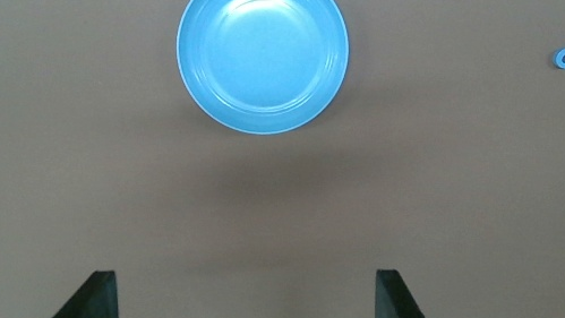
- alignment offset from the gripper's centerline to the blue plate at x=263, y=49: left: 0.2 inches, up: 4.2 inches
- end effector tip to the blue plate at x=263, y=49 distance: 15.0 inches
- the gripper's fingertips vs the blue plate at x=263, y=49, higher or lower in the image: lower
